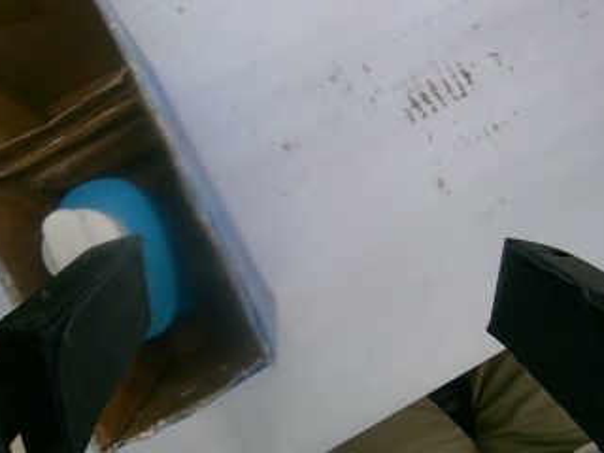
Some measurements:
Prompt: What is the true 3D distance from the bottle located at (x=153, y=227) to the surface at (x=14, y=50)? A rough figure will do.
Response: 0.19m.

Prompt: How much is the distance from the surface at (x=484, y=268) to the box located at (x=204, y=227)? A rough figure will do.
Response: 0.29m.

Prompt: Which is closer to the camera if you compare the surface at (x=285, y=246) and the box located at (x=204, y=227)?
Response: The box located at (x=204, y=227).

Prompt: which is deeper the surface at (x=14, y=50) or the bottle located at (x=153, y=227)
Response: The surface at (x=14, y=50).

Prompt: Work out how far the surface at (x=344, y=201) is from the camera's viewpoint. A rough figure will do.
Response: 0.37m.

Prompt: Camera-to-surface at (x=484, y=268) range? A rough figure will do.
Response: 0.39m.

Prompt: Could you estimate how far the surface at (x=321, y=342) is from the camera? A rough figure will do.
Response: 0.37m.

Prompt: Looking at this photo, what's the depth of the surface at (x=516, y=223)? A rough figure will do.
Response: 0.39m.

